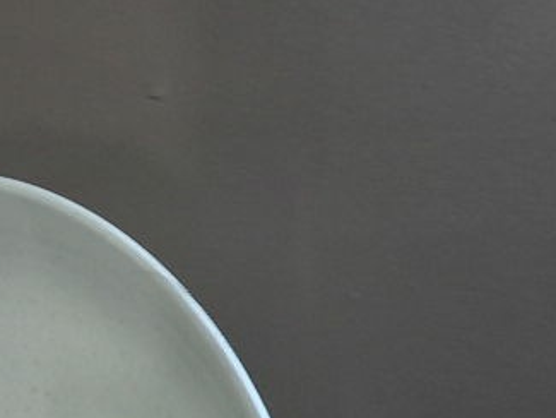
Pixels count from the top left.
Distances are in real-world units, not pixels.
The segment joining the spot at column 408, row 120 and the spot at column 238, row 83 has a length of 4.9 cm.
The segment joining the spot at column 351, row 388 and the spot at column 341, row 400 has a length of 0.4 cm.
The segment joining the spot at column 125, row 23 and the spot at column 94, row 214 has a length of 6.1 cm.
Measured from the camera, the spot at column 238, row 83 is 22.6 cm away.
